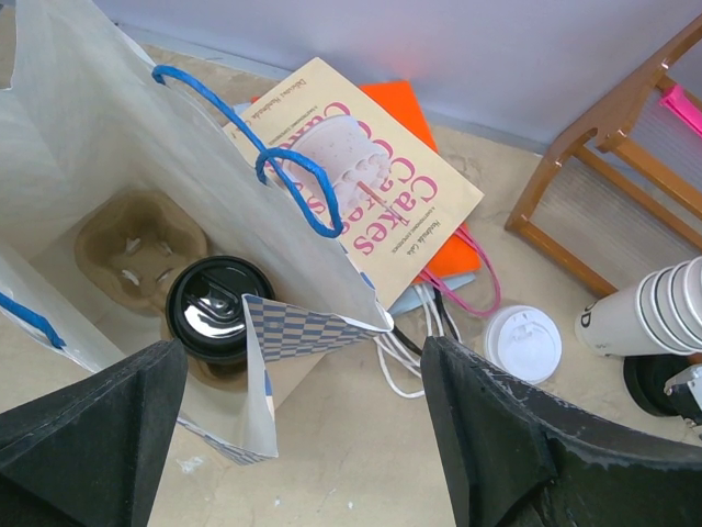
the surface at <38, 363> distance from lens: 16 in
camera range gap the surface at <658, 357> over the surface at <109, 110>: 10 in
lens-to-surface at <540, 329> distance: 21 in
